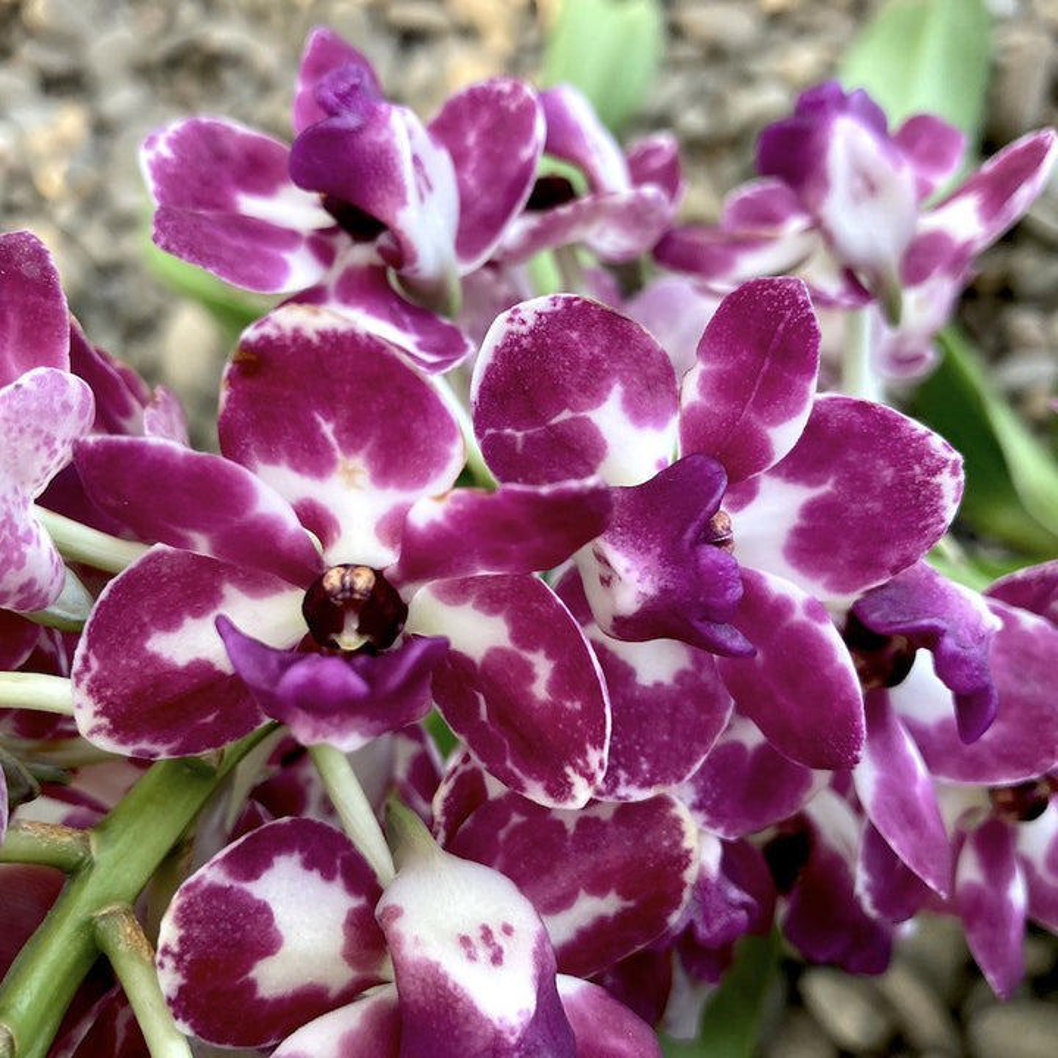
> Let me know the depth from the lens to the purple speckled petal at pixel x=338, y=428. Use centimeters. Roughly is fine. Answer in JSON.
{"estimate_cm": 11}
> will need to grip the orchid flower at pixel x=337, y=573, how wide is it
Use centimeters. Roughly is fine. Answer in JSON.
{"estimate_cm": 3}
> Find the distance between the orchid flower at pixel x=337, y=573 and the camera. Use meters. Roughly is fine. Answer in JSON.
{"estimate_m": 0.11}
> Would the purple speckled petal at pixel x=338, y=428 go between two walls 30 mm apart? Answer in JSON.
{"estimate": true}
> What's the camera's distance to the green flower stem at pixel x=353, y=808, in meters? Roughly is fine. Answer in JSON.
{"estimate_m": 0.11}
